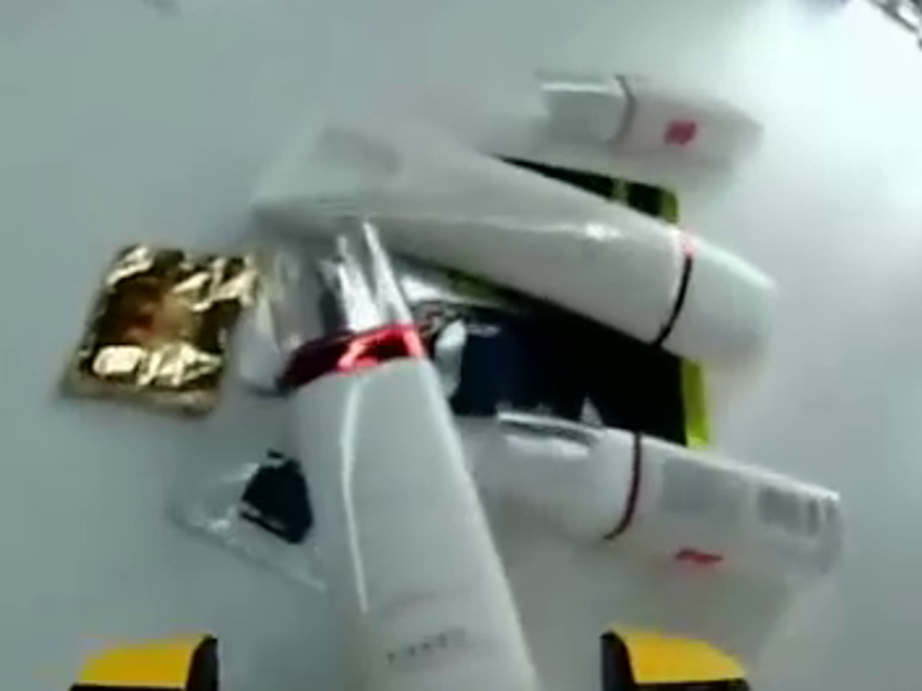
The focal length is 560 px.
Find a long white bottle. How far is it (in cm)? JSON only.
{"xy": [407, 550], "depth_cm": 11.9}
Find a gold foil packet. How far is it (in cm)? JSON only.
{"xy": [168, 307], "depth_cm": 18.6}
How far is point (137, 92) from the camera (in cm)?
24.3
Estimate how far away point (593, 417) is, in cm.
17.0
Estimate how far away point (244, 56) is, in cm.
25.3
